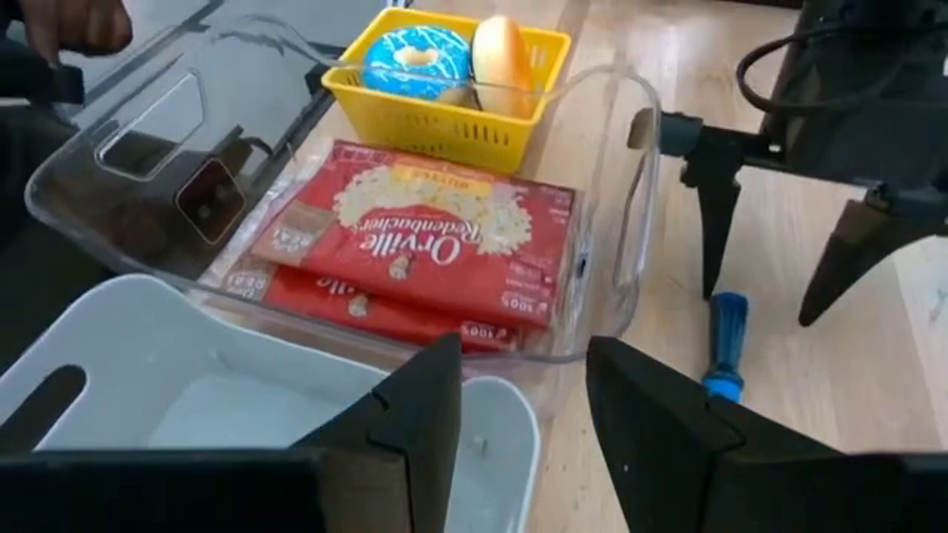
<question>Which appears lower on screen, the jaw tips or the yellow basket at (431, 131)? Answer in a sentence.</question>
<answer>In the camera image, the jaw tips appear lower than the yellow basket at (431, 131).</answer>
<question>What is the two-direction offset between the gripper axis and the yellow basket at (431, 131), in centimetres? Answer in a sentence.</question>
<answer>The alignment correction needed for the yellow basket at (431, 131) in the gripper's own frame is 4.0 centimetres to the left and 3.0 centimetres up.</answer>
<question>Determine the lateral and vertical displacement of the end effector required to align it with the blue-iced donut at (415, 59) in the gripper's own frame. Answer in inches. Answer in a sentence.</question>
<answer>To line the gripper up with the blue-iced donut at (415, 59) in its own frame, it should move 2.1 inches to the left and 2.9 inches up.</answer>
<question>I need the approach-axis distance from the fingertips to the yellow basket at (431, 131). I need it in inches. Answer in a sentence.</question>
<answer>Only counting the approach direction, the yellow basket at (431, 131) is forward of the fingertip plane by 8.9 inches.</answer>
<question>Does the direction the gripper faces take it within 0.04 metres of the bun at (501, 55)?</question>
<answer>Nope.</answer>
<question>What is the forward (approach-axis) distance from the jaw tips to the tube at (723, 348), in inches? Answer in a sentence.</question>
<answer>The forward offset of the tube at (723, 348) from the gripper's fingertips along the gripper's pointing direction is 5.0 inches.</answer>
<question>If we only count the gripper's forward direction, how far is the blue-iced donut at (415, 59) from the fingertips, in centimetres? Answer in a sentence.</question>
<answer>Ignoring sideways offset, the blue-iced donut at (415, 59) is ahead of the fingertips along the gripper's pointing direction by 26.0 centimetres.</answer>
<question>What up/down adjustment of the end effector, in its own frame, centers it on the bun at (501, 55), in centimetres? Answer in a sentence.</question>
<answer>The up/down move of the end effector in its own frame that lines it up with the bun at (501, 55) is 7.6 centimetres up.</answer>
